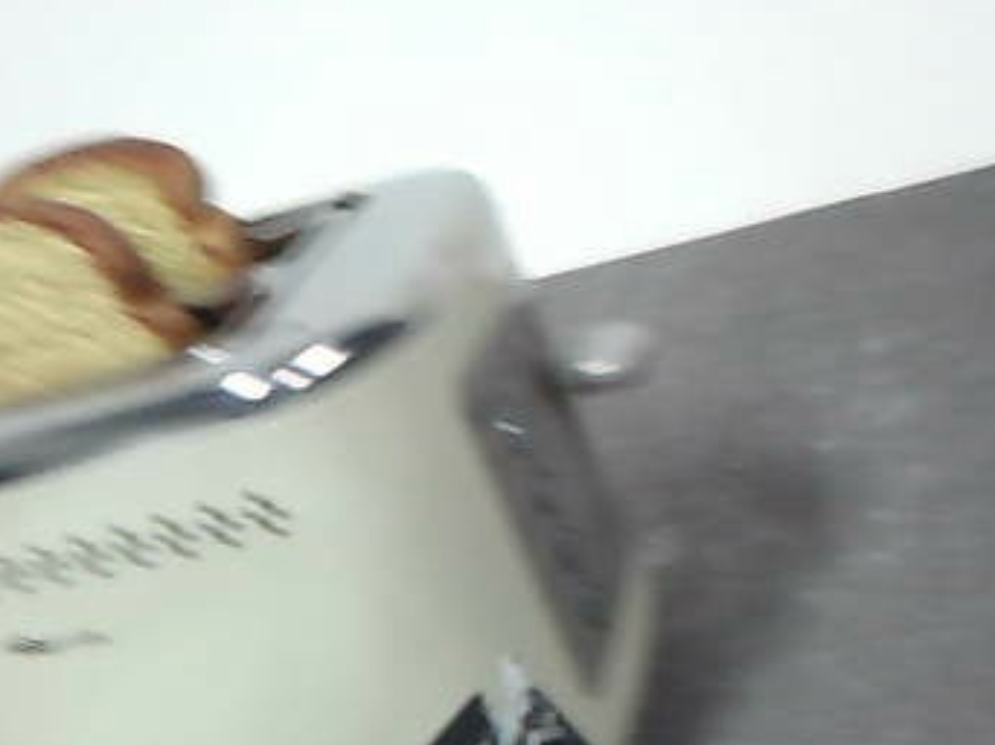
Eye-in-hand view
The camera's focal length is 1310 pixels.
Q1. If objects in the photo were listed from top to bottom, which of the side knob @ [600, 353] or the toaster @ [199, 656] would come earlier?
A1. The side knob

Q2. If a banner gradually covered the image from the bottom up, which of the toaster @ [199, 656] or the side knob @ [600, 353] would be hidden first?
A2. The toaster

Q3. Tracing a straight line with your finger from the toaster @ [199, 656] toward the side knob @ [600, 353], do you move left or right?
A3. Right

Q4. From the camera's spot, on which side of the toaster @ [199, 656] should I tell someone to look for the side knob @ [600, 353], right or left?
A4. Right

